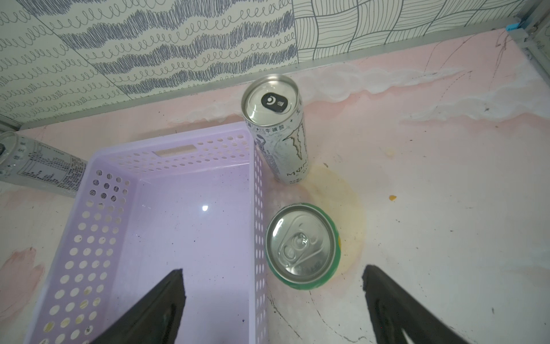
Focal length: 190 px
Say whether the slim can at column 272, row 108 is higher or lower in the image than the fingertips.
higher
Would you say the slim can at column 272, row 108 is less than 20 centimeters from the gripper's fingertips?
yes
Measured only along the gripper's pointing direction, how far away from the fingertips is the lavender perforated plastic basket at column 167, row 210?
approx. 19.1 centimeters
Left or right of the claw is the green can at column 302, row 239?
right
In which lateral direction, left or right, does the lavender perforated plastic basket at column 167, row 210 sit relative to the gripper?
left
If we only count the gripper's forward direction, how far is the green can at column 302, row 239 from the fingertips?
approx. 5.0 centimeters
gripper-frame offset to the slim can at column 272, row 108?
left: 0.2 centimeters, up: 5.6 centimeters and forward: 11.0 centimeters
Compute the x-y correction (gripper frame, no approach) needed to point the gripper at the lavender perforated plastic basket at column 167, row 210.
left: 17.6 centimeters and down: 11.2 centimeters
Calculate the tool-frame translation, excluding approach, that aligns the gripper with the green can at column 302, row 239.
right: 2.3 centimeters and down: 2.7 centimeters
